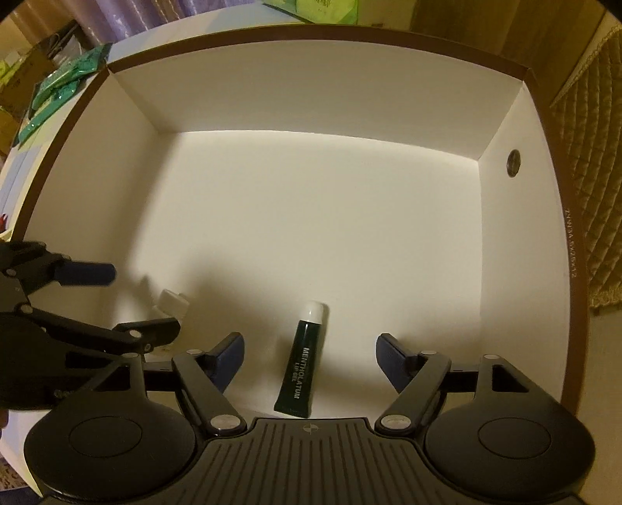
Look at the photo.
The tube at x=301, y=361 and the spot at x=243, y=211 sit about 0.128 m from each other.
The distance from the camera to the spot at x=113, y=347 is 0.113 m.
The spot at x=519, y=77 and the spot at x=317, y=321 sit about 0.222 m from each other.
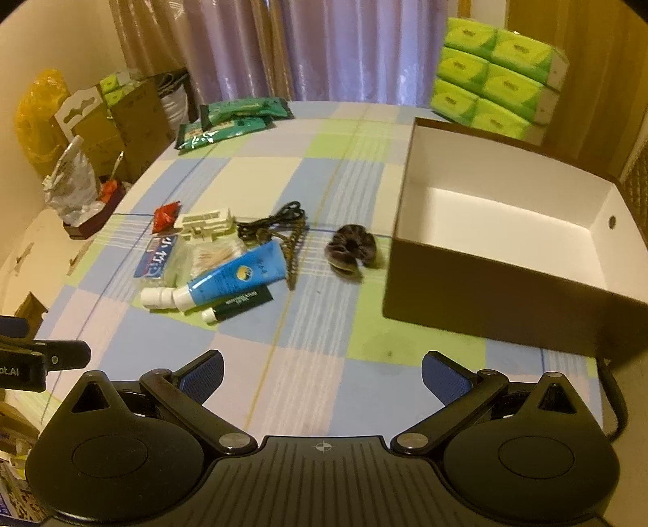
The white bottle at x=159, y=297 and the spot at x=94, y=358 sit about 0.132 m from each other.
The distance from the camera to the dark lip balm at x=238, y=305 is 0.328 m.
The brown box at x=502, y=300 and the blue tube at x=238, y=276 sit about 0.278 m from each other.
